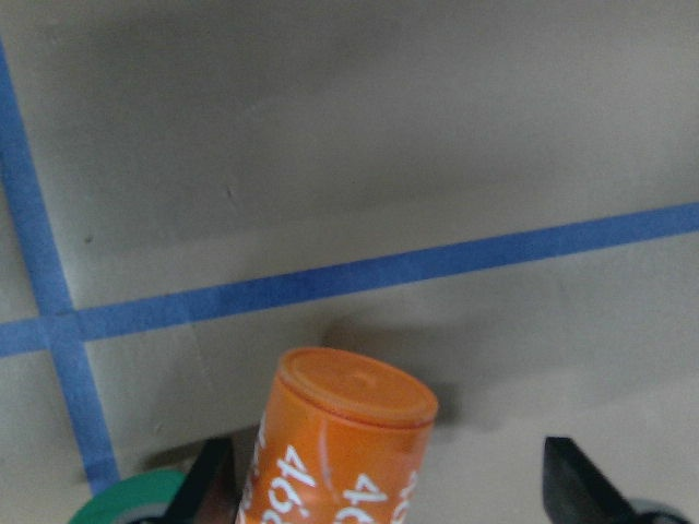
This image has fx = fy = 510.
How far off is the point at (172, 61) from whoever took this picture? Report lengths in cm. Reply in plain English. The estimated depth of the point at (172, 61) from the camera is 14.4 cm.
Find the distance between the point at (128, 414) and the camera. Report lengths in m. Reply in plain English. From where the picture was taken, the point at (128, 414) is about 0.157 m away.
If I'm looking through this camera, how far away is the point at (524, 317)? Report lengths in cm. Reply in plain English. The distance between the lens and the point at (524, 317) is 16.9 cm.
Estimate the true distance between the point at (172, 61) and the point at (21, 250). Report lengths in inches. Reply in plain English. The point at (21, 250) lies at a distance from the point at (172, 61) of about 2.8 in.
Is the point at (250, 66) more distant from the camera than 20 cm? No.
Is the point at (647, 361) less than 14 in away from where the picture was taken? Yes.
